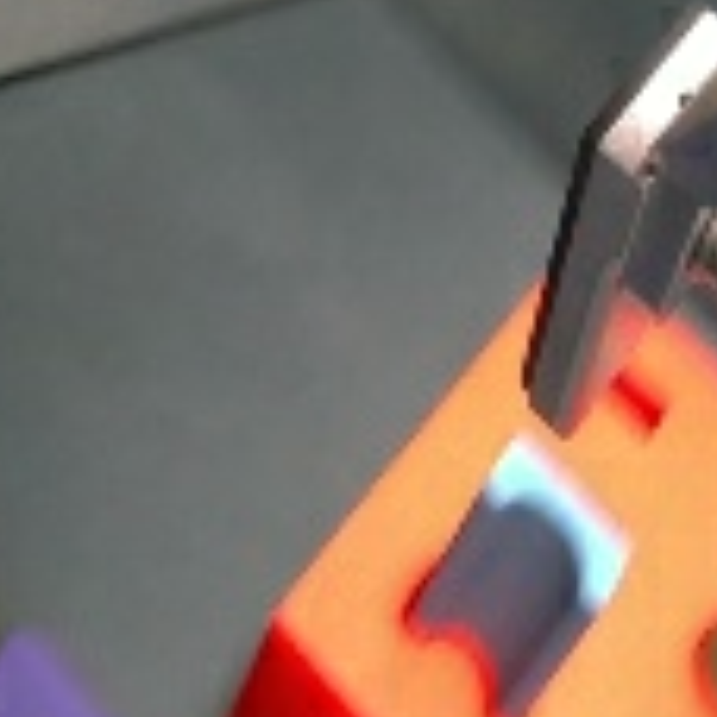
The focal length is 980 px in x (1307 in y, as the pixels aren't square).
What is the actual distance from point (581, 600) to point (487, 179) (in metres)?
0.309

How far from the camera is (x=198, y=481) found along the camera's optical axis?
0.357 m

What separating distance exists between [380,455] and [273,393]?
47 millimetres

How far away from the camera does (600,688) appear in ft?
1.027

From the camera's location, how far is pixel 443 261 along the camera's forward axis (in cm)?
48.7

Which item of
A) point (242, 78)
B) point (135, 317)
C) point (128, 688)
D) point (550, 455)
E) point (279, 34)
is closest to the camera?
point (128, 688)

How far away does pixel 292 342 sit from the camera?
1.361 feet

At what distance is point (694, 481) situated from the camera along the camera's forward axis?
38.8cm

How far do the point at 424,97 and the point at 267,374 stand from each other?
217 millimetres

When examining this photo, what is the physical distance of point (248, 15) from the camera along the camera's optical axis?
540 mm

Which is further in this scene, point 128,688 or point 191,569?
point 191,569

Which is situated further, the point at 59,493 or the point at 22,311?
the point at 22,311

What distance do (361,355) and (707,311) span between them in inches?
8.58

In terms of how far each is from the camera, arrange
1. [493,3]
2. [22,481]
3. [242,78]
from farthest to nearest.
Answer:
1. [493,3]
2. [242,78]
3. [22,481]

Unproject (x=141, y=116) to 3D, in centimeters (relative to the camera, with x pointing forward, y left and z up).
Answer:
(45.5, 10.3, 8.6)

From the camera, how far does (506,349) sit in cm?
38.3

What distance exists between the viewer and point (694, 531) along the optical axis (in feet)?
1.222

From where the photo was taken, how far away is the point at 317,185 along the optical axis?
0.482 metres

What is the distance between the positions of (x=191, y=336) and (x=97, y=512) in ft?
0.260

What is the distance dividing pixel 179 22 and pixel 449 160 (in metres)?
0.156

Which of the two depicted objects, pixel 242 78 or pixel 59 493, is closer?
pixel 59 493

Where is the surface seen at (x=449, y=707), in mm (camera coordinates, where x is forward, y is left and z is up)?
(286, -26, -75)

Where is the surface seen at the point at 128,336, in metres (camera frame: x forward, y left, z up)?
(0.379, 0.090, 0.007)
